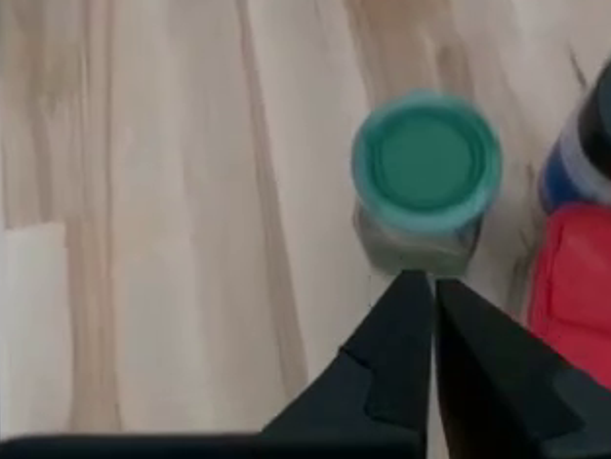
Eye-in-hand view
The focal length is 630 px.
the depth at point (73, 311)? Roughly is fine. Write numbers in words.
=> twelve inches
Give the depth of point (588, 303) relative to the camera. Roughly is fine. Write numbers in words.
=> eight inches
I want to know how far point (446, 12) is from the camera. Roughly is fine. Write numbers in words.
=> twelve inches
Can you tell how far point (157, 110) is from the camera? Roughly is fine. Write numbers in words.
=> thirteen inches
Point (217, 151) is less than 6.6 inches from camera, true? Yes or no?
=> no
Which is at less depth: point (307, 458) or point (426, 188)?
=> point (307, 458)
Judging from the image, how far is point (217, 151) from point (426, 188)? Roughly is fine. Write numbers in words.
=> six inches
